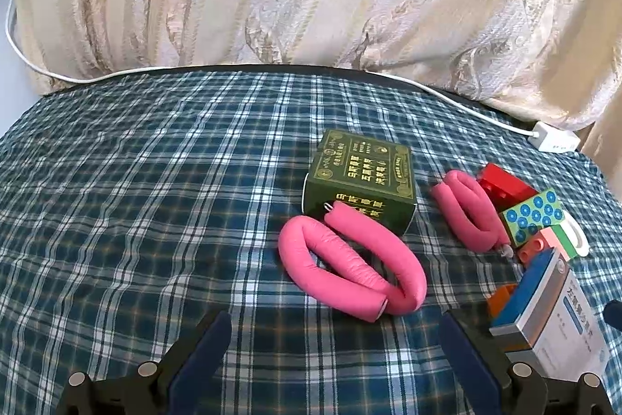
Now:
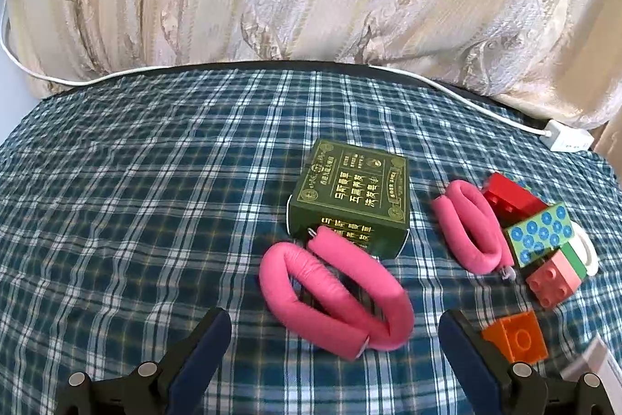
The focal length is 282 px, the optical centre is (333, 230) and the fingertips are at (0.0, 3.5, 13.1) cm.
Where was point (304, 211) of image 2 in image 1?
[321, 187]
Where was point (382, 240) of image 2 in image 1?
[390, 217]
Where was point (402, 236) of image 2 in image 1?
[409, 212]
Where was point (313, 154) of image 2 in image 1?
[323, 142]
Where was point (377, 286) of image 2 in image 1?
[391, 254]
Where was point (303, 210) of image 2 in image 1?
[320, 186]
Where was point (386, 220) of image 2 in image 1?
[396, 196]
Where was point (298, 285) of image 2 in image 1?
[314, 257]
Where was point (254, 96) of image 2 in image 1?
[259, 95]
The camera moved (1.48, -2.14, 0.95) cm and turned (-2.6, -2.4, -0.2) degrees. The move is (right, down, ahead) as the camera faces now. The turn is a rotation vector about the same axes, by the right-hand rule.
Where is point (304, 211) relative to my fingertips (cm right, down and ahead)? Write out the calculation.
In image 1: (321, 187)
Lens distortion: small
With the camera's turn undone = (321, 187) rotated by (2.6, 2.4, 0.2) degrees = (333, 174)
Parallax in y = 174 - 211 = -37 px
Pixels from centre = 174 - 230 = -56 px
Depth = (focal length * move down - pixels from centre * move ahead) / parallax = (282 * (-2.14) - (-56) * 0.95) / (-37) = (-603.48 - (-53.2)) / (-37) = -550.28 / (-37) = 14.9 cm
Right of the camera = (x - centre x) * depth / focal length = (304 - 333) * 14.9 / 282 = -1.5 cm
Down from the camera = (y - centre y) * depth / focal length = (211 - 230) * 14.9 / 282 = -1.0 cm
From the fingertips = (right, down, depth) - fingertips = (-1.5, -1.0, 14.9) - (0.0, 3.5, 13.1) = (-1.5, -4.5, 1.8) cm
If I closed now, would that point be between the fingertips? no
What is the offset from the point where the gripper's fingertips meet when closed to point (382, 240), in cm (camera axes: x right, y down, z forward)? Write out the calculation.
In image 1: (390, 217)
Lens distortion: small
With the camera's turn undone = (390, 217) rotated by (2.6, 2.4, 0.2) degrees = (403, 204)
Parallax in y = 204 - 240 = -36 px
Pixels from centre = 204 - 230 = -26 px
Depth = (focal length * move down - pixels from centre * move ahead) / parallax = (282 * (-2.14) - (-26) * 0.95) / (-36) = (-603.48 - (-24.7)) / (-36) = -578.78 / (-36) = 16.1 cm
Right of the camera = (x - centre x) * depth / focal length = (382 - 333) * 16.1 / 282 = 2.8 cm
Down from the camera = (y - centre y) * depth / focal length = (240 - 230) * 16.1 / 282 = 0.6 cm
From the fingertips = (right, down, depth) - fingertips = (2.8, 0.6, 16.1) - (0.0, 3.5, 13.1) = (2.8, -2.9, 3.0) cm
If I closed now, would that point be between the fingertips? no
